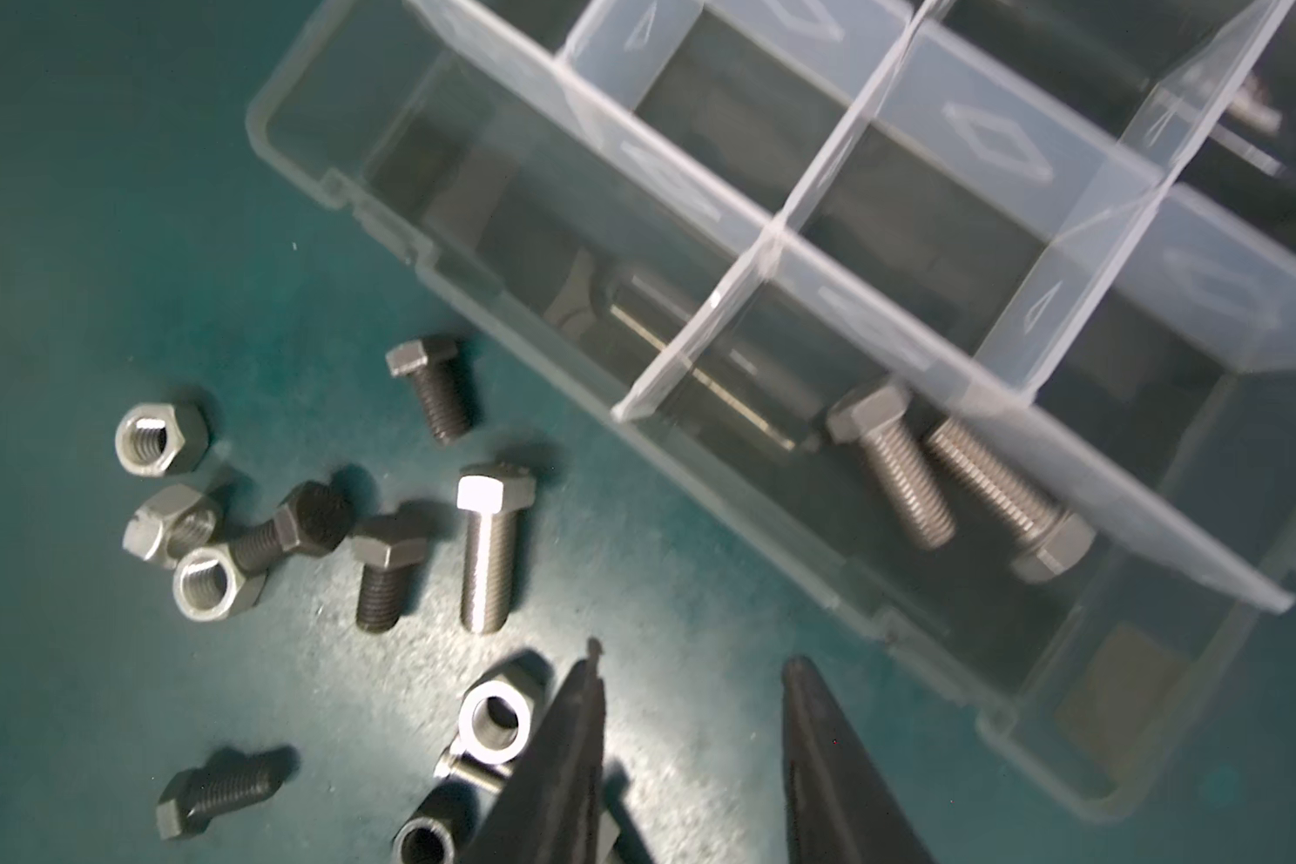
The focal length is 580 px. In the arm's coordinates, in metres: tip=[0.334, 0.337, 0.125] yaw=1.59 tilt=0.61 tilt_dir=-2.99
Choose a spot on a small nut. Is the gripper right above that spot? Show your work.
Small nut: pixel (159, 432)
Going straight down, the gripper lands at: (709, 559)
Error right in the picture ~ -0.205 m
Error up in the picture ~ 0.042 m
Picture right, in the arm's axes = (cos(yaw), sin(yaw)) = (cos(1.59), sin(1.59)) = (-0.019, 1.000)
Picture up, in the arm's axes = (-sin(yaw), cos(yaw)) = (-1.000, -0.019)
Move = error right * picture right + error up * picture up = -0.205 * (-0.019, 1.000) + 0.042 * (-1.000, -0.019) = (-0.038, -0.206) m
Goal = tip + move = (0.334, 0.337) + (-0.038, -0.206) = (0.296, 0.131) m
Length of the move = sqrt((-0.038)**2 + (-0.206)**2) = 0.209 m
Lined up (within 0.02 m)? 0.209 >= 0.02, so no
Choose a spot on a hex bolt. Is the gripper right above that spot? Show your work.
Hex bolt: pixel (421, 360)
Going straight down, the gripper lands at: (709, 559)
Error right in the picture ~ -0.094 m
Error up in the picture ~ 0.063 m
Picture right, in the arm's axes = (cos(yaw), sin(yaw)) = (cos(1.59), sin(1.59)) = (-0.019, 1.000)
Picture up, in the arm's axes = (-sin(yaw), cos(yaw)) = (-1.000, -0.019)
Move = error right * picture right + error up * picture up = -0.094 * (-0.019, 1.000) + 0.063 * (-1.000, -0.019) = (-0.061, -0.095) m
Goal = tip + move = (0.334, 0.337) + (-0.061, -0.095) = (0.273, 0.242) m
Length of the move = sqrt((-0.061)**2 + (-0.095)**2) = 0.113 m
Lined up (within 0.02 m)? 0.113 >= 0.02, so no
